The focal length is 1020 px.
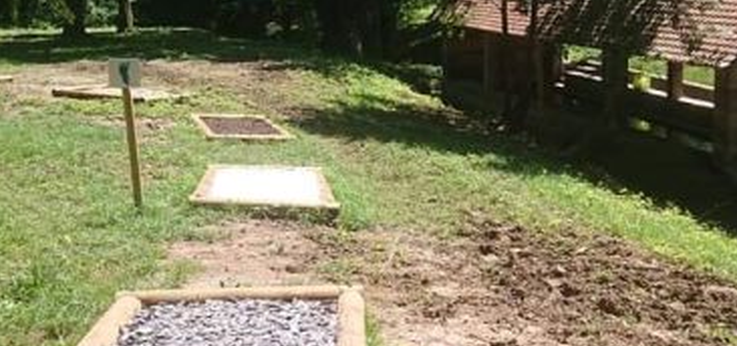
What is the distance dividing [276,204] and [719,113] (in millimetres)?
10112

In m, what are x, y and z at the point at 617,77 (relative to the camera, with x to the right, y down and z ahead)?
(4.98, -1.91, 20.07)

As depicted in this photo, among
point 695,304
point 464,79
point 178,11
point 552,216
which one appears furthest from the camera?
point 178,11

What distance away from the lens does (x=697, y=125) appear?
1958cm

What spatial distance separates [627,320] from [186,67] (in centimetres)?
1681

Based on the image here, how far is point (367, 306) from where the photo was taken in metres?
7.16

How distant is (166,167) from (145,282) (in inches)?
178

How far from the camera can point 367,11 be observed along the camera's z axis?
1188 inches

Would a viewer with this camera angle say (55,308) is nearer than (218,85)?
Yes

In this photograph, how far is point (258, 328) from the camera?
20.6ft

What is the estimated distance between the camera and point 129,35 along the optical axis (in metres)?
32.7

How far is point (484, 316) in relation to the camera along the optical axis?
7.18m

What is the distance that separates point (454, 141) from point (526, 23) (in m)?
7.52

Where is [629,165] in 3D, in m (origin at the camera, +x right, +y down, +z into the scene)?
(4.79, -0.13, 18.48)

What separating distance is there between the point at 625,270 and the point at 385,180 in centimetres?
421

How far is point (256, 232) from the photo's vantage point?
9.15 m

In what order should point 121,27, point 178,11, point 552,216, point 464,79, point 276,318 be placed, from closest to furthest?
point 276,318
point 552,216
point 464,79
point 121,27
point 178,11

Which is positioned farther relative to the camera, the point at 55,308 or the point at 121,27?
the point at 121,27

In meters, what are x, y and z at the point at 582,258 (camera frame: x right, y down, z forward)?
(1.96, 0.78, 9.28)

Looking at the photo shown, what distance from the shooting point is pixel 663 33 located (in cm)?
1794

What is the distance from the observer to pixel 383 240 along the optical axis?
9.24 m

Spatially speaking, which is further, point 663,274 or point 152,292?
point 663,274

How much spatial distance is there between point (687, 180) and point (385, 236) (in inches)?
369
